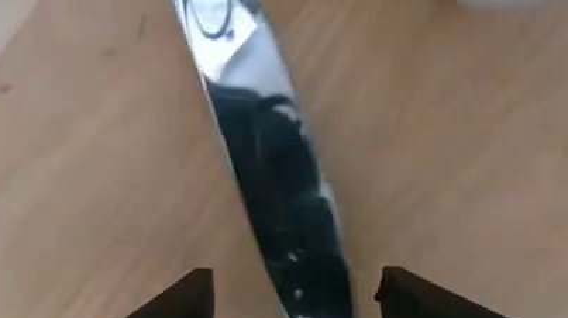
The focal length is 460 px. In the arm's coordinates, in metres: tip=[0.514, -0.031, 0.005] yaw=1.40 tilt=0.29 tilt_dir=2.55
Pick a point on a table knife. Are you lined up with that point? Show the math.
Table knife: pixel (275, 196)
Where the gripper would land: (298, 290)
Gap right in the picture ≈ -0.005 m
Gap up in the picture ≈ 0.023 m
Picture right, in the arm's axes = (cos(yaw), sin(yaw)) = (cos(1.40), sin(1.40)) = (0.170, 0.985)
Picture up, in the arm's axes = (-sin(yaw), cos(yaw)) = (-0.985, 0.170)
Move = gap right * picture right + gap up * picture up = -0.005 * (0.170, 0.985) + 0.023 * (-0.985, 0.170) = (-0.024, -0.001) m
New position = tip + move = (0.514, -0.031) + (-0.024, -0.001) = (0.490, -0.032) m
Distance to move = sqrt((-0.024)^2 + (-0.001)^2) = 0.024 m
Lined up (within 0.02 m)? 0.024 >= 0.02, so no
